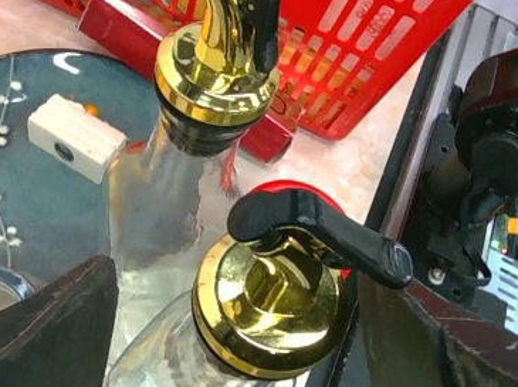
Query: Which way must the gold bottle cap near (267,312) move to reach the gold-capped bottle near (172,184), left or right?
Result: left
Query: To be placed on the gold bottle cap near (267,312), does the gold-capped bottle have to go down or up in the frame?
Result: down
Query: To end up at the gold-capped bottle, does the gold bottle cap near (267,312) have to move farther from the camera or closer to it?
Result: farther
